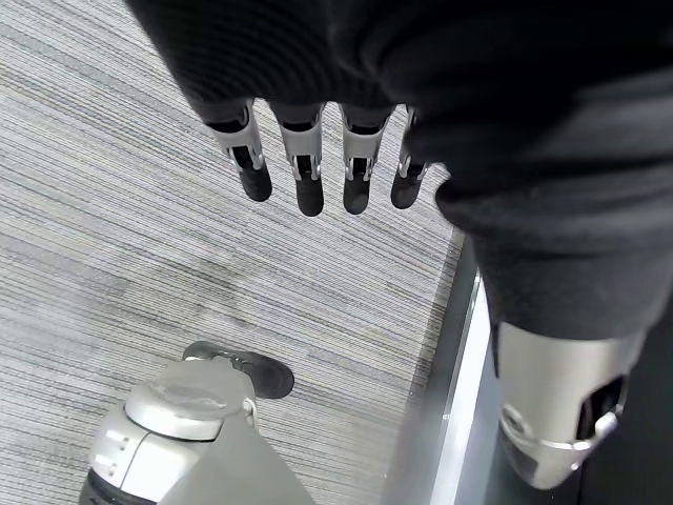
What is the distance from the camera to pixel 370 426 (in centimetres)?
57.9

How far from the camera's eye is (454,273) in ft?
2.200

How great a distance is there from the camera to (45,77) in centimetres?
45.9

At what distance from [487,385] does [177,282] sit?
0.496 meters

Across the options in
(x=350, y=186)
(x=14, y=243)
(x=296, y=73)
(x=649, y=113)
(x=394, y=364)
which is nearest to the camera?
(x=649, y=113)

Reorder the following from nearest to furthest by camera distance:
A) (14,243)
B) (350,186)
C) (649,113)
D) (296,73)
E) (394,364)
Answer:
(649,113), (296,73), (350,186), (14,243), (394,364)

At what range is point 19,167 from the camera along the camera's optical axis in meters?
0.440

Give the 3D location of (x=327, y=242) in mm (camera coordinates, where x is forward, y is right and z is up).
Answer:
(584, -29, 52)

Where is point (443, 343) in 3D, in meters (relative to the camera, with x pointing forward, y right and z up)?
(0.608, 0.183, -0.133)

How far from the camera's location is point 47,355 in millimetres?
436

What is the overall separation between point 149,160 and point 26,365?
0.322m

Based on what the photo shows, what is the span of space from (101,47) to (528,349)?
0.675m

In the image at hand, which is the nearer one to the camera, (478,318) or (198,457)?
(198,457)

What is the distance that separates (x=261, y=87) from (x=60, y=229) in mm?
529

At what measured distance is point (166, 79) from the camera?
0.517m

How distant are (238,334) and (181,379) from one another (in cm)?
27.4

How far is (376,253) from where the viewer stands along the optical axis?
615mm

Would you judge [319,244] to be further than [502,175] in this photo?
Yes

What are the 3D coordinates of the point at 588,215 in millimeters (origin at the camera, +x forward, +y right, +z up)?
(50, 37, 8)

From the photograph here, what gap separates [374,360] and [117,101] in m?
0.579

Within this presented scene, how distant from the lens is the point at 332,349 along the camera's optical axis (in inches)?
22.43

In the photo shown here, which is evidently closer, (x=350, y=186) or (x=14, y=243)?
(x=350, y=186)

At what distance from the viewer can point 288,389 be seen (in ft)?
1.738
